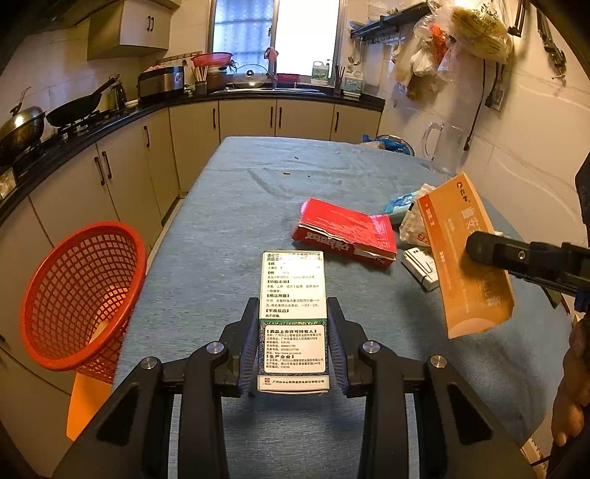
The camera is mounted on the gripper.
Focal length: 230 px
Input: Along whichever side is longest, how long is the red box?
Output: close to 10.3 cm
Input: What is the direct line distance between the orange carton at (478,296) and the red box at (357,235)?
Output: Around 13.6 cm, point to point.
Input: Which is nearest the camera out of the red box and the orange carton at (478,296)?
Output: The nearer one is the orange carton.
